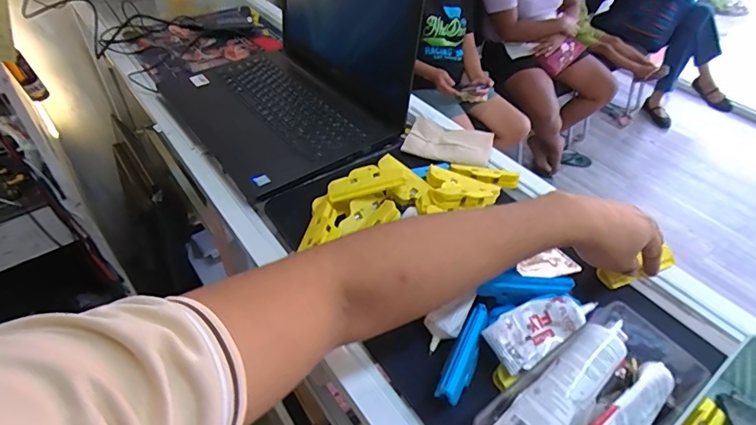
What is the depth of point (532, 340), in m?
0.43
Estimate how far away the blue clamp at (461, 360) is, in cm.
43.3
